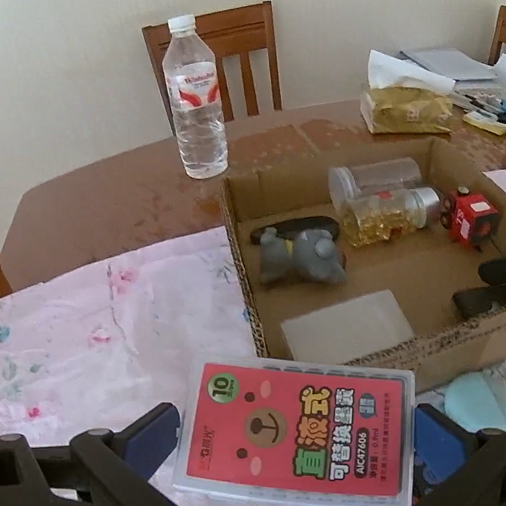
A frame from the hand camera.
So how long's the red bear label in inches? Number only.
2.9
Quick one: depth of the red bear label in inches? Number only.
5.4
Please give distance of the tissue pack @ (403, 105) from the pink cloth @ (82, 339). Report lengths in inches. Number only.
20.4
